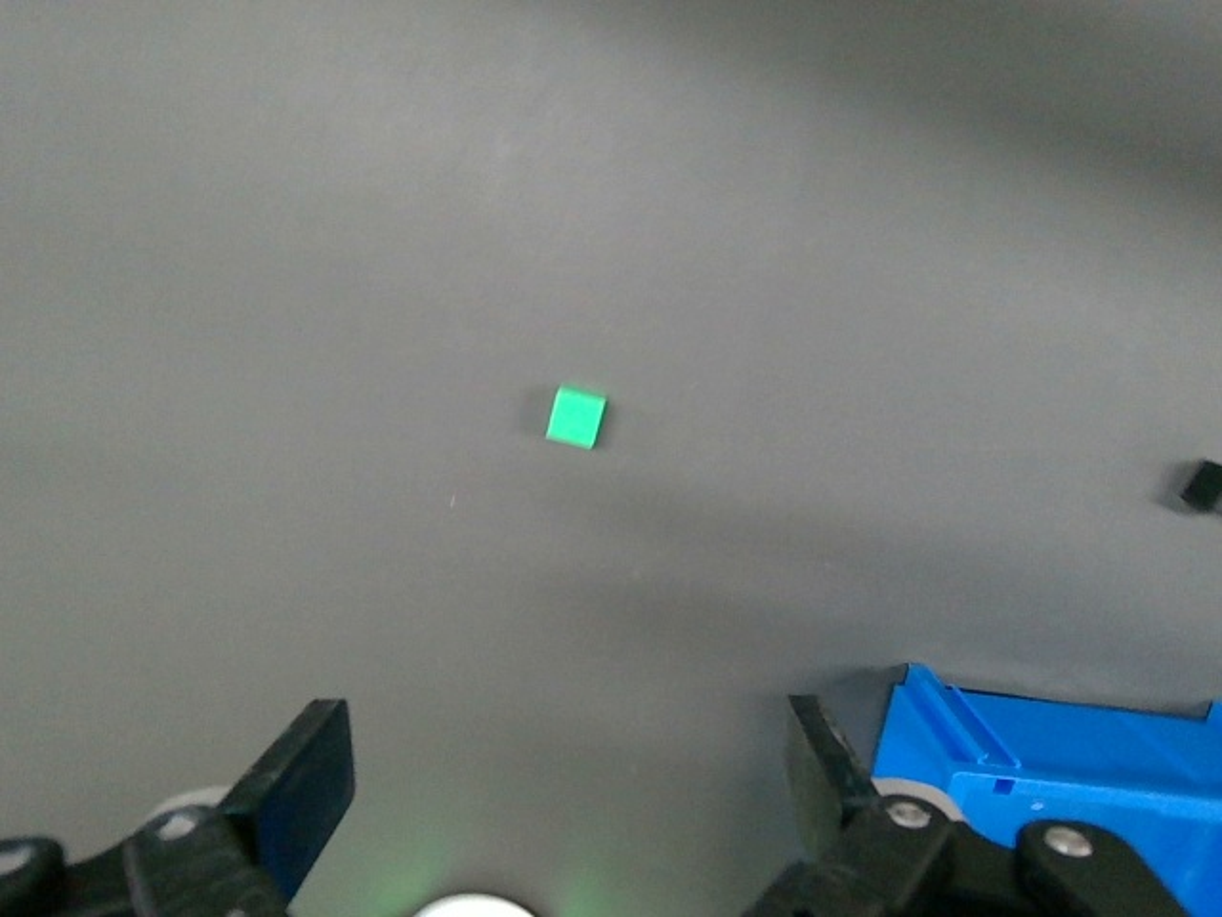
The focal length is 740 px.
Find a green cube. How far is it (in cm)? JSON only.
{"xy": [575, 417], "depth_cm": 54.5}
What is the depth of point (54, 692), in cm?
64.0
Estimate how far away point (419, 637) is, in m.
0.63
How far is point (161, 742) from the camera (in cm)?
65.3
